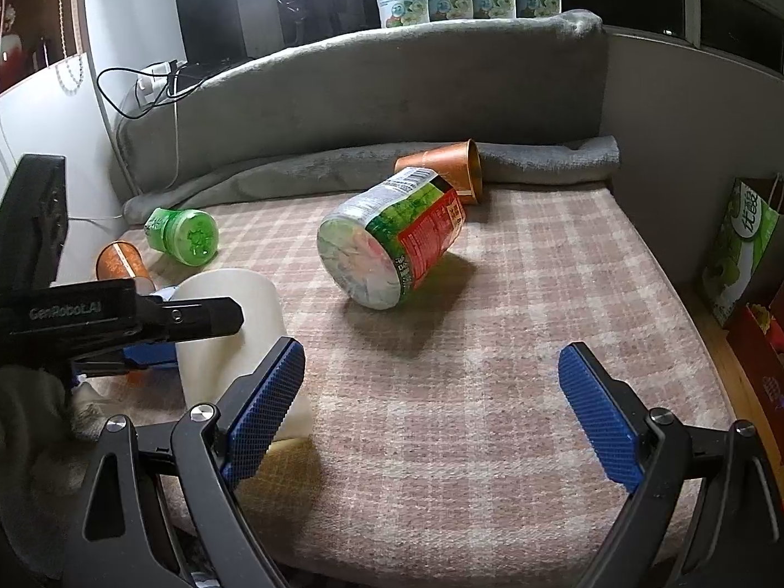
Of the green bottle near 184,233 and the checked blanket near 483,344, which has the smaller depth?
The checked blanket.
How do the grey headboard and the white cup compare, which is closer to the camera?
The white cup.
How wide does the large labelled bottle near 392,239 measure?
About 7.4 centimetres.
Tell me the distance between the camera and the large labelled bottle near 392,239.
About 21.3 centimetres.
